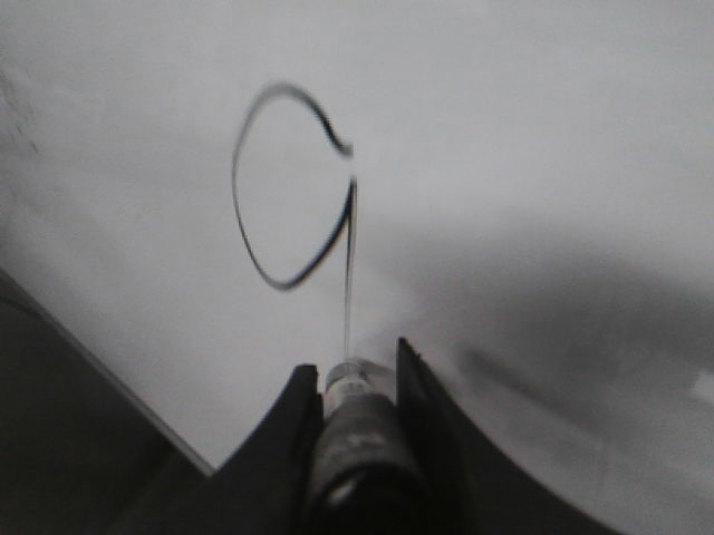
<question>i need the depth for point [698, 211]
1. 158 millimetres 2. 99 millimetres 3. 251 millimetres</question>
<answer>2</answer>
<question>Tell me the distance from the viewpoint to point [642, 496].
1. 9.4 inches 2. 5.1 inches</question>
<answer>2</answer>
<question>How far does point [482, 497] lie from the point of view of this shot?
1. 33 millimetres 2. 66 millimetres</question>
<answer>2</answer>
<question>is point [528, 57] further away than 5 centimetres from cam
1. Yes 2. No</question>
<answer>1</answer>
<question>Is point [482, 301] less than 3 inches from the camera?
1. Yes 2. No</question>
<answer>2</answer>
